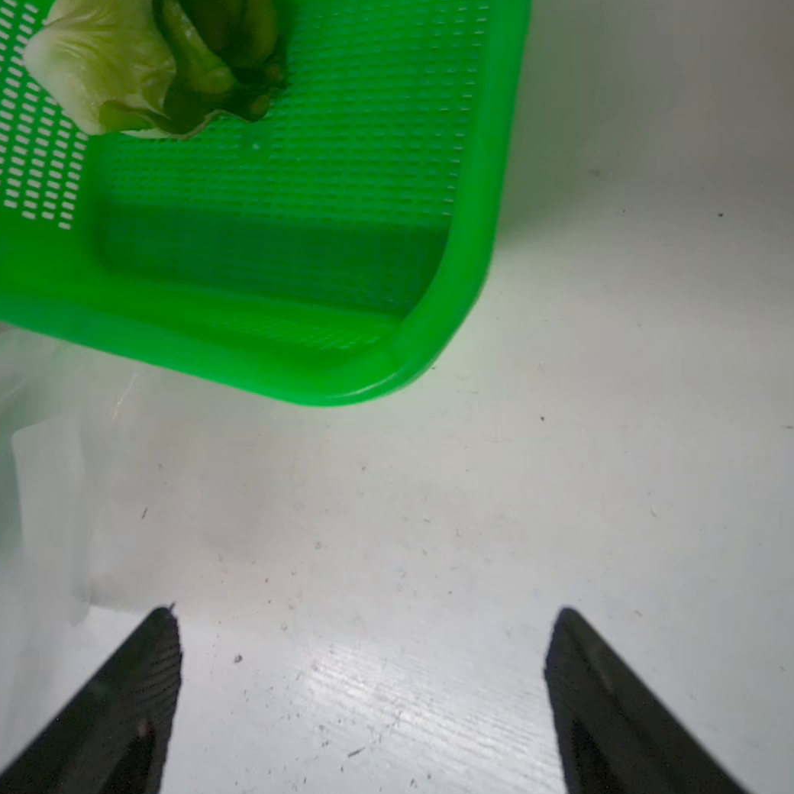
**Question:** Which direction, right or left, would you tug the cabbage to get it nearer the middle of the image?
**Answer:** right

**Question:** Would cropping away the left half of the photo leave the part of the green basket at <272, 255> in it?
**Answer:** no

**Question:** Camera's-eye view: which sideways move, left or right, would risk hitting the cabbage?
**Answer:** left

